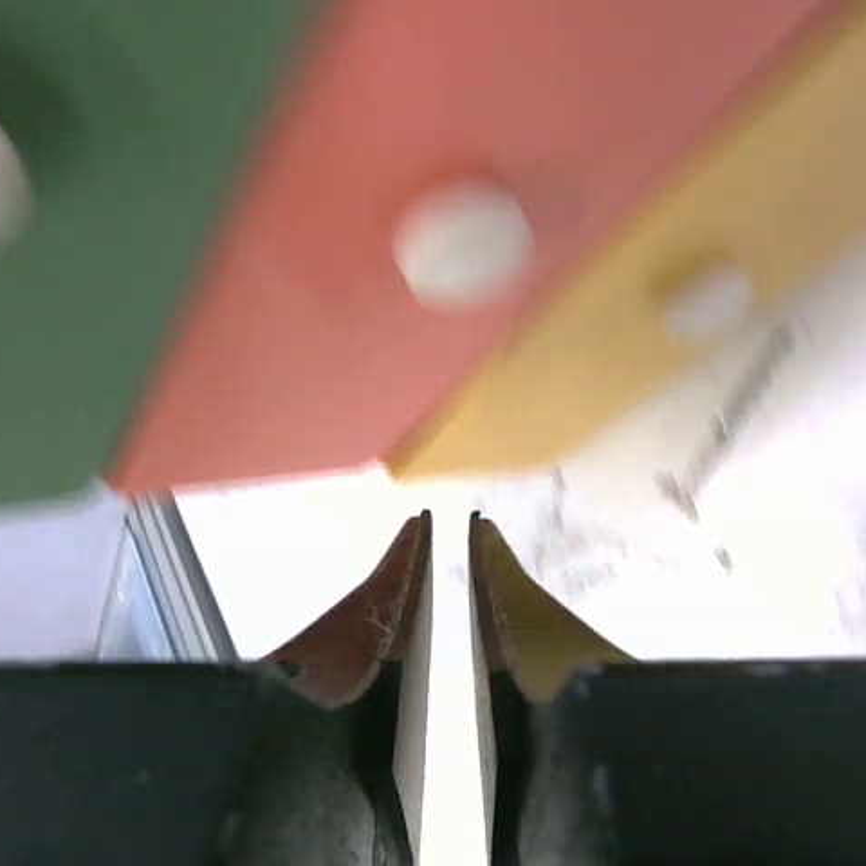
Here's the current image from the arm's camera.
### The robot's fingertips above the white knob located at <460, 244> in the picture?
No.

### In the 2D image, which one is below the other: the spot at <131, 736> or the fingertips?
In the 2D image, the spot at <131, 736> is below the fingertips.

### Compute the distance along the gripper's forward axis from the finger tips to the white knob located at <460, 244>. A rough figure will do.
That'd be 1 centimetre.

